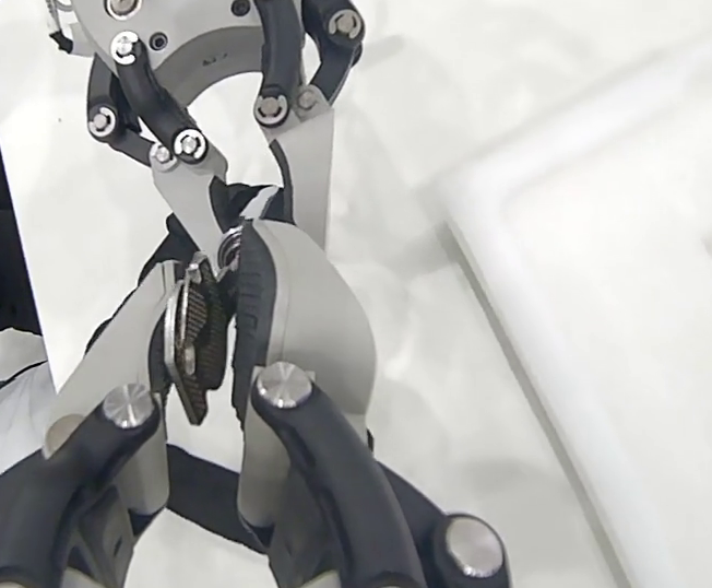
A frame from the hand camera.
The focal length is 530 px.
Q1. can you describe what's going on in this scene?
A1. two robot grippers with grey and black fingers are facing each other over a white surface. there's a flat metallic piece with ridges by the near gripper's fingers, and a raised white edge runs along the right side.

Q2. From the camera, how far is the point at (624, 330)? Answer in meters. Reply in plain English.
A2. The depth of the point at (624, 330) is 0.208 m.

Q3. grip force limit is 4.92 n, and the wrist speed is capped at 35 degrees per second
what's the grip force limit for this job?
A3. the grip force limit is 4.92 n.

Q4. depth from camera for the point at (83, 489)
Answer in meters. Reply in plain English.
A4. Measured from the camera, the point at (83, 489) is 0.069 m away.

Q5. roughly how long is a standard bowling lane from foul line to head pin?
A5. about 60 feet, or 18 metres

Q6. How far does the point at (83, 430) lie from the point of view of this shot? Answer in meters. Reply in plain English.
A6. The depth of the point at (83, 430) is 0.077 m.

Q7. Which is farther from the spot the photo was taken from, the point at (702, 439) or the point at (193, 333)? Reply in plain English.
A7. Of the point at (702, 439) and the point at (193, 333), the one farther from the camera is the point at (702, 439).

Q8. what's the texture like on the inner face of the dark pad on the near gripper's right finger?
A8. it has a ridged, grooved texture.

